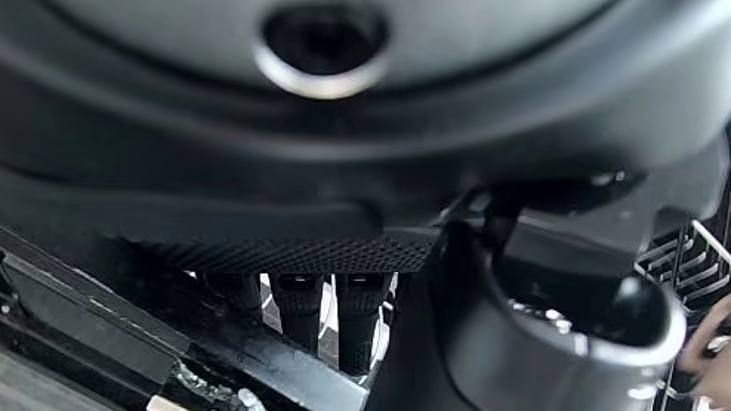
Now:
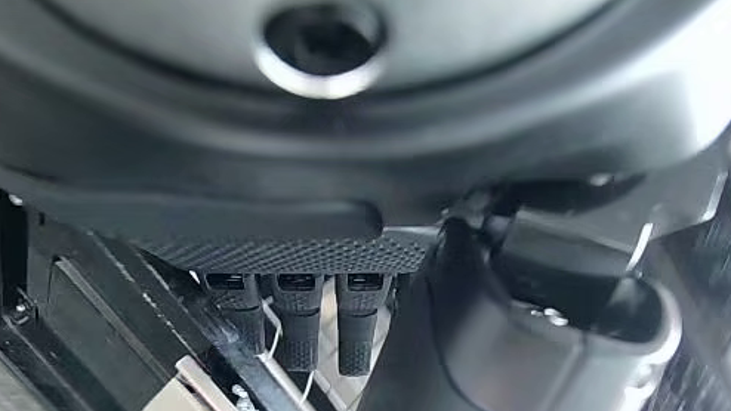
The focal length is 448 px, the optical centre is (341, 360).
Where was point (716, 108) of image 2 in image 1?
on the gripper
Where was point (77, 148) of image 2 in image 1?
on the gripper
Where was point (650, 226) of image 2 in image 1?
on the gripper
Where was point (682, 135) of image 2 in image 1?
on the gripper
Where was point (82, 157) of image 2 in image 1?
on the gripper
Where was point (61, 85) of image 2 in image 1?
on the gripper
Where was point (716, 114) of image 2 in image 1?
on the gripper
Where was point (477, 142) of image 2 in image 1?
on the gripper
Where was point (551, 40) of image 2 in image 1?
on the gripper
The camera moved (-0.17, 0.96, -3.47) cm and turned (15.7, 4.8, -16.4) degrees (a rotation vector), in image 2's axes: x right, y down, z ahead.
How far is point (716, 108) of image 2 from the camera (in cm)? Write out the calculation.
Same point in image 1: it moves with the camera, so can't triangulate
Estimated depth: about 4.6 cm
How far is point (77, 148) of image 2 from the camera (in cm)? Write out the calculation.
Same point in image 1: it moves with the camera, so can't triangulate
Estimated depth: about 5.3 cm
